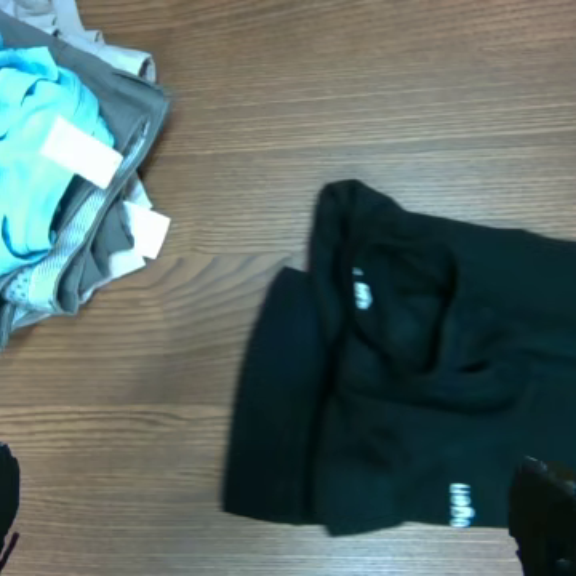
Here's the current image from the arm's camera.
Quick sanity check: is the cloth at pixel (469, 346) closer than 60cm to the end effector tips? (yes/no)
Yes.
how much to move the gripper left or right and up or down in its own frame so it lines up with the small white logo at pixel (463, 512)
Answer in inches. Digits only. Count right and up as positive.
(5.8, -9.9)
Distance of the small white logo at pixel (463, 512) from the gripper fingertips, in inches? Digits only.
14.1
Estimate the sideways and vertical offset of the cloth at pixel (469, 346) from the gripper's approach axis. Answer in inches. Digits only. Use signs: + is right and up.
(6.0, -5.5)
